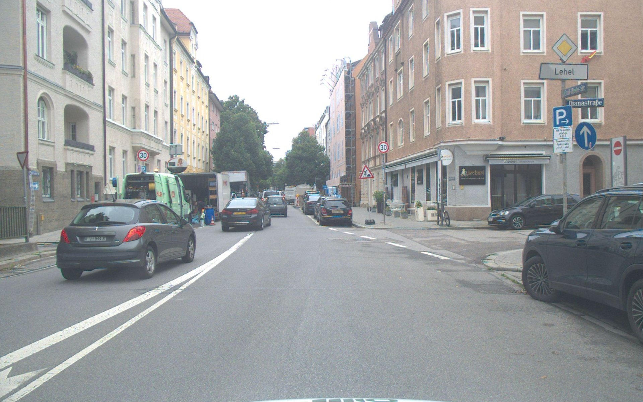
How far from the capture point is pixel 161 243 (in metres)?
10.8

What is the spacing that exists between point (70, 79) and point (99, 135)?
5.07 m

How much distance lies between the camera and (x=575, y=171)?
27945 mm

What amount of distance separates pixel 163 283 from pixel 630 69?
89.8ft

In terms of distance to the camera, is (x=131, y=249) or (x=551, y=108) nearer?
(x=131, y=249)

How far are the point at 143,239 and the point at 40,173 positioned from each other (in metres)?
16.5

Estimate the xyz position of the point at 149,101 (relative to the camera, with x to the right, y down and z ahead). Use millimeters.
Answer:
(-13389, -6949, 40912)

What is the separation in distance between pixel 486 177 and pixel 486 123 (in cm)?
262

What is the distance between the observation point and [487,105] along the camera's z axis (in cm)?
2726

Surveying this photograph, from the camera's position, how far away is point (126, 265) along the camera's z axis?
975cm

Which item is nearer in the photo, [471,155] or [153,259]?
[153,259]

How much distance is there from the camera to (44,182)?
80.1 ft

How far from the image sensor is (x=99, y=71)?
3160 centimetres

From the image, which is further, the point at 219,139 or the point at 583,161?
the point at 219,139

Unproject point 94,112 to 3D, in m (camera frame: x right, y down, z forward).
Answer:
(-13.25, -4.62, 30.89)

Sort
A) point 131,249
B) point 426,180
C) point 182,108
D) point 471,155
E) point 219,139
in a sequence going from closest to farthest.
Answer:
point 131,249 → point 471,155 → point 426,180 → point 182,108 → point 219,139

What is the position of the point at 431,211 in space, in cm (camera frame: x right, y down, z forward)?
(553, 67, 2849)

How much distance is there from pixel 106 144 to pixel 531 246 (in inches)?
1170

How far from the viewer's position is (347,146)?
7341 centimetres

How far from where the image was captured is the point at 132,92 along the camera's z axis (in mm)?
38390

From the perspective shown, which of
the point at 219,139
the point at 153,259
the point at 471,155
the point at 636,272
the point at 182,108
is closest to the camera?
the point at 636,272

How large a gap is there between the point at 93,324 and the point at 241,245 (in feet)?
35.3

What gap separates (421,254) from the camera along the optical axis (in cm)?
1440
